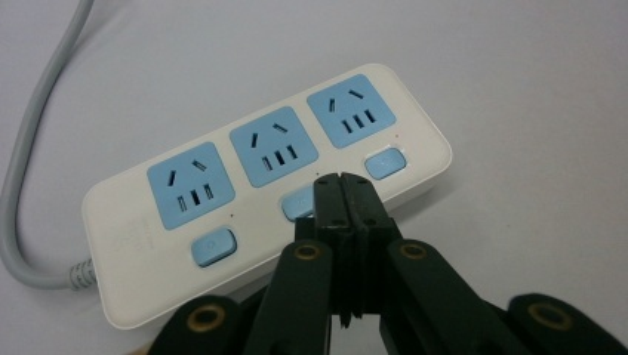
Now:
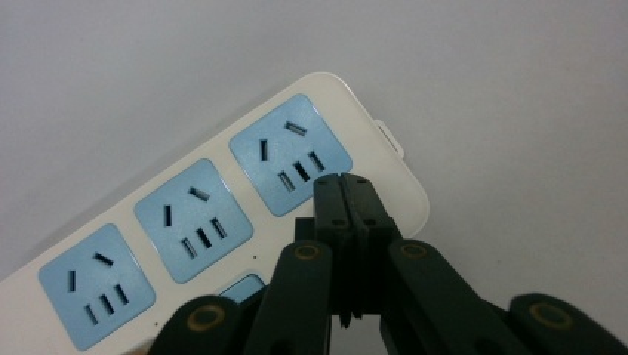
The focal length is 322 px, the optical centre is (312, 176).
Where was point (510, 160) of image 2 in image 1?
[515, 152]
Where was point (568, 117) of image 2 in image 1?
[559, 127]
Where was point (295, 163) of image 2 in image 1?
[354, 115]
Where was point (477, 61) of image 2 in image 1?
[488, 84]
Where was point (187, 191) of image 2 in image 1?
[271, 126]
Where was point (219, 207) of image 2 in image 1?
[295, 138]
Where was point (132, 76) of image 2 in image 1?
[230, 68]
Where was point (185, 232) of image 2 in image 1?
[266, 153]
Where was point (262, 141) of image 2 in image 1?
[331, 99]
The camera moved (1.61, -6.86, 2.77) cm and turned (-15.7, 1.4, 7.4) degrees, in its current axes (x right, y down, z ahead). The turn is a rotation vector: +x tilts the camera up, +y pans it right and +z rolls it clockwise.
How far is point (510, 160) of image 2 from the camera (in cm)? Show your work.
In image 1: (515, 152)
Lens distortion: small
Without the rotation = (515, 152) rotated by (15.7, -1.4, -7.4) degrees = (507, 33)
Shift in y = 33 - 160 = -127 px
Pixels from centre = 33 - 176 = -143 px
Depth = (focal length * move down - pixels from centre * move ahead) / shift = (322 * (-6.86) - (-143) * 2.77) / (-127) = (-2208.92 - (-396.11)) / (-127) = -1812.81 / (-127) = 14.3 cm
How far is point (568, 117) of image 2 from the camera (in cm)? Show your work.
In image 1: (559, 127)
Lens distortion: small
Without the rotation = (559, 127) rotated by (15.7, -1.4, -7.4) degrees = (555, -3)
Shift in y = -3 - 117 = -120 px
Pixels from centre = -3 - 176 = -179 px
Depth = (focal length * move down - pixels from centre * move ahead) / shift = (322 * (-6.86) - (-179) * 2.77) / (-120) = (-2208.92 - (-495.83)) / (-120) = -1713.09 / (-120) = 14.3 cm
